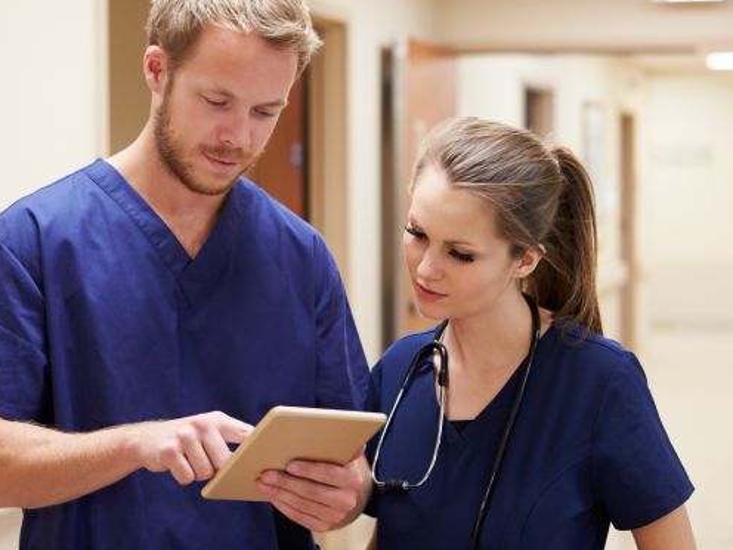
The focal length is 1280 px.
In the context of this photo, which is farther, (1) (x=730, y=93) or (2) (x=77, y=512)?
(1) (x=730, y=93)

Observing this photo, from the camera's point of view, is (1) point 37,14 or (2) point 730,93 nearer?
(1) point 37,14

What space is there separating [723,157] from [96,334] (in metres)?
12.2

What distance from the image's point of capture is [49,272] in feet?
4.92

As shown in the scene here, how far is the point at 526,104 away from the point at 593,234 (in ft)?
21.7

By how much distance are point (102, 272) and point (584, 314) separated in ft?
2.01

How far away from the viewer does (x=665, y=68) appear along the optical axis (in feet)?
38.0

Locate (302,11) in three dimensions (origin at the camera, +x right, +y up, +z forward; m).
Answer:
(-0.08, 0.32, 1.56)

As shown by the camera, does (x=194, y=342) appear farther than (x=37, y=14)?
No

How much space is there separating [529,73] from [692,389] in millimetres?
2712

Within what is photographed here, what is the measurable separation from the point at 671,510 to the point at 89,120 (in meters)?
1.83

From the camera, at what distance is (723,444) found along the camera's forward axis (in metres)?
7.02

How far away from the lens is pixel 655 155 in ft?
43.2

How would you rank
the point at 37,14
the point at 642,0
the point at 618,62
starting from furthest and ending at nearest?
the point at 618,62
the point at 642,0
the point at 37,14

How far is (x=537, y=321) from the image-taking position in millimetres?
1627

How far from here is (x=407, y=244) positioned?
62.0 inches

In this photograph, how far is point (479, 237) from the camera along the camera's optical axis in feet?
5.03

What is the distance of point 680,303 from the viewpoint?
522 inches

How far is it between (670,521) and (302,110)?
346 cm

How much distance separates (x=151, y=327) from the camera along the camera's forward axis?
1572mm

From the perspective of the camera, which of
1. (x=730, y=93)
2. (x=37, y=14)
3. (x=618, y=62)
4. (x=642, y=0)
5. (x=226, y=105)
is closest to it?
(x=226, y=105)

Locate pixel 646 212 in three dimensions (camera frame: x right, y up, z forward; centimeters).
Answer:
(241, 54, 1100)

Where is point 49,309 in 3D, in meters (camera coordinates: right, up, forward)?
(-0.37, -0.04, 1.49)
